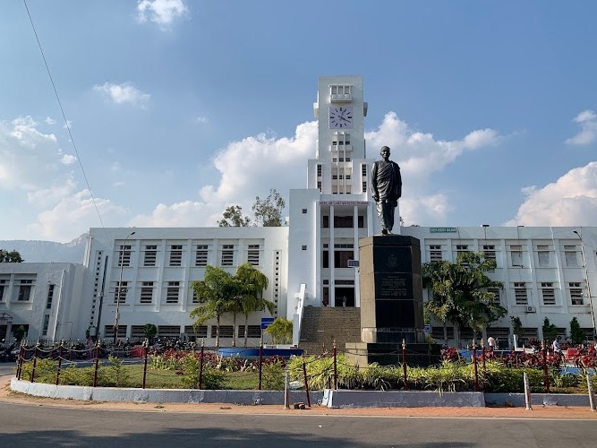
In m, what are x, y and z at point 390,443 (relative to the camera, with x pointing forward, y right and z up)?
(6.50, 1.31, -3.11)

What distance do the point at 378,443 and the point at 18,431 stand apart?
219 inches

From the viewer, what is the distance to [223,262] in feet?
124

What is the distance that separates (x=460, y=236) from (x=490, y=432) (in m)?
31.4

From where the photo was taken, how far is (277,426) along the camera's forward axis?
776 cm

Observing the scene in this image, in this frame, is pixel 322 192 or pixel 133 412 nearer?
pixel 133 412

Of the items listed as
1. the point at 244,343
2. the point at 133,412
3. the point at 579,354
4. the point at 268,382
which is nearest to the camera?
the point at 133,412

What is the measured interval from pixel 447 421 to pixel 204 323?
30039mm

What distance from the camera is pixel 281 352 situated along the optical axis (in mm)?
20120

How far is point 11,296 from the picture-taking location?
120ft

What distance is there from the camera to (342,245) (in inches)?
1396

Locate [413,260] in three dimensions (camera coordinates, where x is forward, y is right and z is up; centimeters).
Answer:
(1212, 306, -96)

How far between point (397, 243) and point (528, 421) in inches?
205

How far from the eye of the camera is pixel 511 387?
33.7 feet

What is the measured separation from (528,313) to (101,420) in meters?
34.3

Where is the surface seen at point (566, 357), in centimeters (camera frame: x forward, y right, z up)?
(1636, 966, -480)

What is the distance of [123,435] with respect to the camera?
7030 mm

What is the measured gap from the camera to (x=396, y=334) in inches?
448

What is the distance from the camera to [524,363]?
42.5 ft

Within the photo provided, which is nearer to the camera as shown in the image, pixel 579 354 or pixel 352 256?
pixel 579 354

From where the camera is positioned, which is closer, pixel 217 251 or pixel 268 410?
pixel 268 410

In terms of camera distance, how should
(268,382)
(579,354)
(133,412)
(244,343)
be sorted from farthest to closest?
(244,343)
(579,354)
(268,382)
(133,412)

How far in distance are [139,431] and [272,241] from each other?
30.1m
